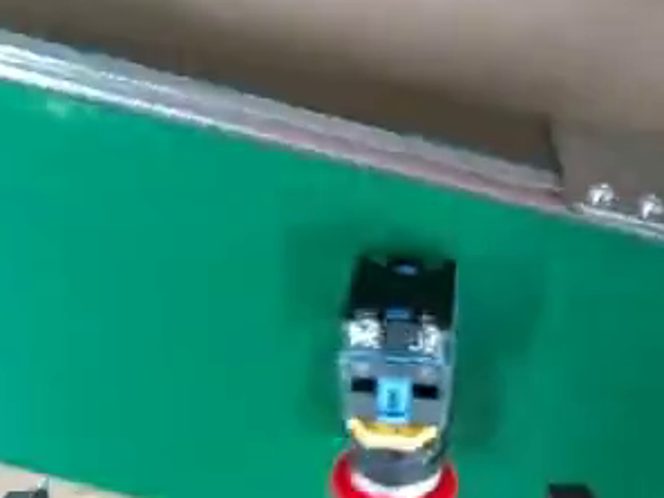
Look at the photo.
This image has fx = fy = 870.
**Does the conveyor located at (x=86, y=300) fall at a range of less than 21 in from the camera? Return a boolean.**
true

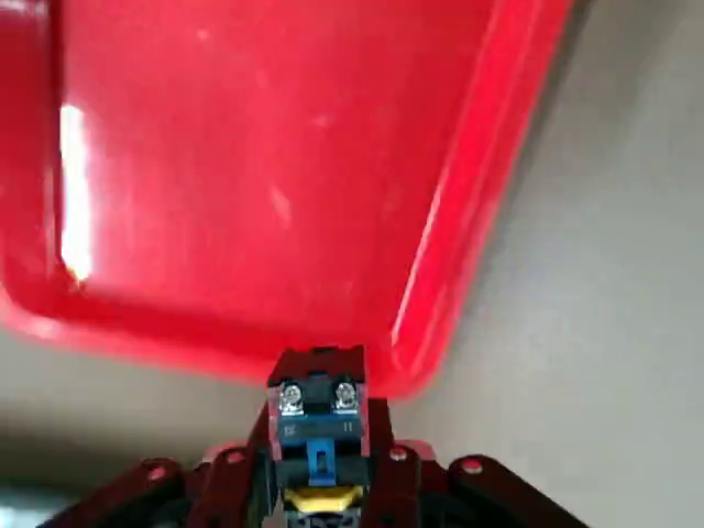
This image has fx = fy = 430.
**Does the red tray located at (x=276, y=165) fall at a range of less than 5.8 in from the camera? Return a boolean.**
false

